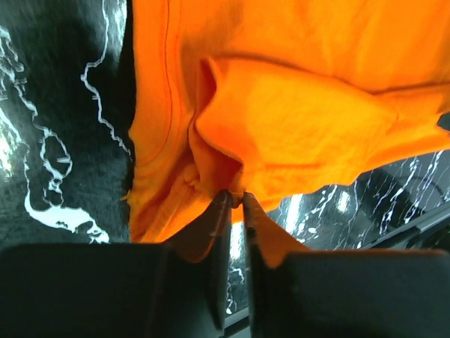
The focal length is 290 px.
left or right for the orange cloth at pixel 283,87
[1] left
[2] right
[2]
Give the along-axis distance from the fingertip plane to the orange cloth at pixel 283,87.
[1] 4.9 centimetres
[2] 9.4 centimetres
[1]
